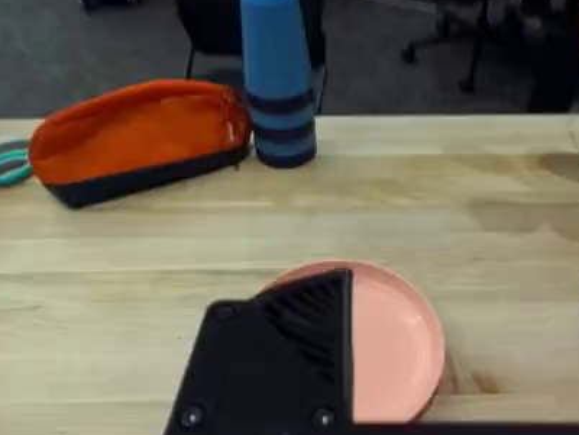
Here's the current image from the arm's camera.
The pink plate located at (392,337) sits 44.8 cm from the camera.
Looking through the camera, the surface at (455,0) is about 270.1 cm away.
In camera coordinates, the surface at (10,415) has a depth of 44.2 cm.
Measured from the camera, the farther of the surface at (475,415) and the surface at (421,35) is the surface at (421,35).
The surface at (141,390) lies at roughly 44.3 cm from the camera.
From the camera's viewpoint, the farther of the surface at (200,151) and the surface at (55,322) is the surface at (200,151).
